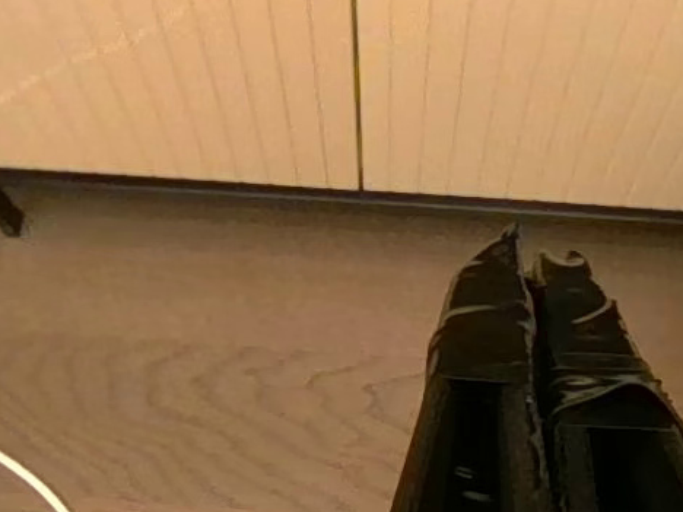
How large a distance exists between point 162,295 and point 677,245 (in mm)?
451

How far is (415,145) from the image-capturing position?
2.113ft

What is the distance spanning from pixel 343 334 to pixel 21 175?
0.980 ft

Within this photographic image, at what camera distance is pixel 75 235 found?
2.821ft

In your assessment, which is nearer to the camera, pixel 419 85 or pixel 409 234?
pixel 419 85

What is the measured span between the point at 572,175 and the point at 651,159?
5.6 cm

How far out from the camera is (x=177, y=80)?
0.599m

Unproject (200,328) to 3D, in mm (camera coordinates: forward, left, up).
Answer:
(816, 117, -63)

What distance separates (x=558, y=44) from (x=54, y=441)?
50.6 cm

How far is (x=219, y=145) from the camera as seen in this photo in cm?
66.5

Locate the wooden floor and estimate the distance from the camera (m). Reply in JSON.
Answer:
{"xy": [153, 366], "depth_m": 0.803}

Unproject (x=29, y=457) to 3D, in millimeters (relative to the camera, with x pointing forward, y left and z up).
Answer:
(773, 247, -162)

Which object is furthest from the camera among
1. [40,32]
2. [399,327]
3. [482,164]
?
[399,327]

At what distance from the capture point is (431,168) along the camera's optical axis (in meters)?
0.671

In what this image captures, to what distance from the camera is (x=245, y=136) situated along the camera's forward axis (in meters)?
0.650

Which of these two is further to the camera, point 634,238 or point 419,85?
point 634,238

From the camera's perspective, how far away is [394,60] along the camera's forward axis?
0.562 meters

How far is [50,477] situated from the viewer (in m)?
0.765
